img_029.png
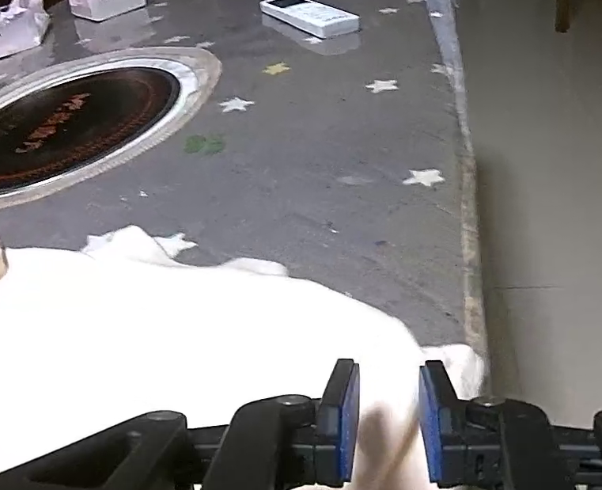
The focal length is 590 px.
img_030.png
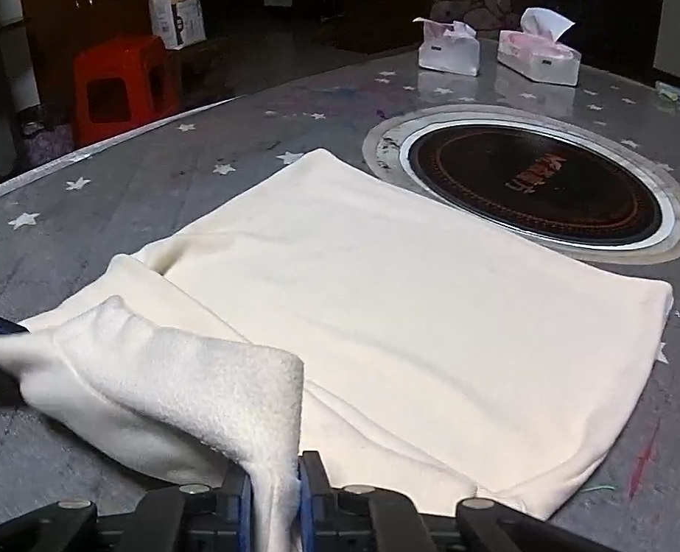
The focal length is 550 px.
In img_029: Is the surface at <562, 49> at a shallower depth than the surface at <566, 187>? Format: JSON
{"value": false}
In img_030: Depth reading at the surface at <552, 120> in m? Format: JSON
{"value_m": 0.60}
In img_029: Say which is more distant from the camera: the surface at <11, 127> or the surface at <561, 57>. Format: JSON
{"value": "surface at <561, 57>"}
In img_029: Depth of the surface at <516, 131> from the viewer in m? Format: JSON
{"value_m": 1.73}
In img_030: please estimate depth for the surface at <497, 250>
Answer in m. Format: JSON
{"value_m": 0.34}
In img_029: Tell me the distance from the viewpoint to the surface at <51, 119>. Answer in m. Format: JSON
{"value_m": 0.50}
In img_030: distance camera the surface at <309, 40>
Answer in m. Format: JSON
{"value_m": 4.04}
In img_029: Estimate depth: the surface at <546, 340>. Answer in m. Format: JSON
{"value_m": 1.06}
